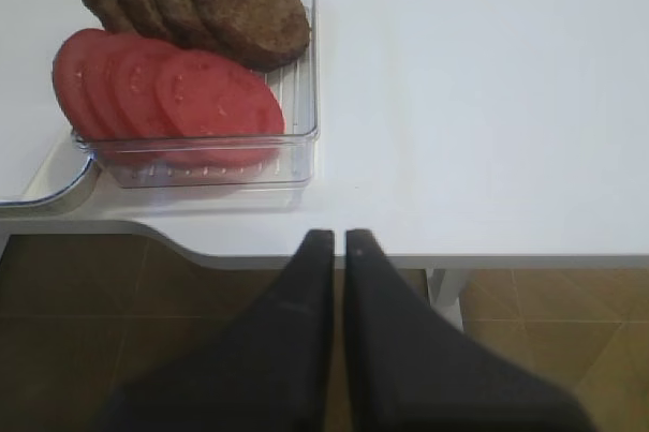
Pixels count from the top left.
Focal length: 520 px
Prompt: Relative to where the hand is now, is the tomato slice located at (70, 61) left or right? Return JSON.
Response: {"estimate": "left"}

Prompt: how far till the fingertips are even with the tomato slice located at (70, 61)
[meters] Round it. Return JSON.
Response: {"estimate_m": 0.18}

